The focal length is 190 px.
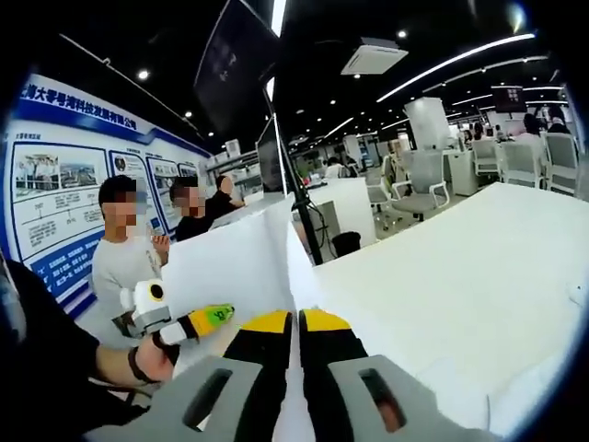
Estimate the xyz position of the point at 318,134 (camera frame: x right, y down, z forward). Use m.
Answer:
(0.637, -2.349, 4.745)

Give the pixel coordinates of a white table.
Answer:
(460,276)

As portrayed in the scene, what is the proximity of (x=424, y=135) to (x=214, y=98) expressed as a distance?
645.8 centimetres

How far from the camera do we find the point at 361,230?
6.408 feet

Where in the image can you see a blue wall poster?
(56, 183)

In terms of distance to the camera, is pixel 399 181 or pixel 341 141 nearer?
pixel 399 181

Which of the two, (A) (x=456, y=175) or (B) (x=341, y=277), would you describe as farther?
(A) (x=456, y=175)

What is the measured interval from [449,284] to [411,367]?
0.507 ft

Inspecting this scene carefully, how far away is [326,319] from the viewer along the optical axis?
0.100 metres

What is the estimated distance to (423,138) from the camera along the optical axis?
4770 millimetres

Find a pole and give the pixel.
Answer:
(296, 188)

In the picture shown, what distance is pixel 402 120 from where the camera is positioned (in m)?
4.666

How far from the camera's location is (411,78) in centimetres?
293.0

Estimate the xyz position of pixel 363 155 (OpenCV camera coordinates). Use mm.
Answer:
(1846, -1822, 4724)

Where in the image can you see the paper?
(230, 262)

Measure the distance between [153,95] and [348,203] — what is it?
125.87 inches

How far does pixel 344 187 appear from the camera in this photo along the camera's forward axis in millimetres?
1811

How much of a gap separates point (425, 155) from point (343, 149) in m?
3.268

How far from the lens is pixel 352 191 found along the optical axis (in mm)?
1826

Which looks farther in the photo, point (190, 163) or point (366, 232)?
point (190, 163)

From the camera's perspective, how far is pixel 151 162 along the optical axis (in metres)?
2.000
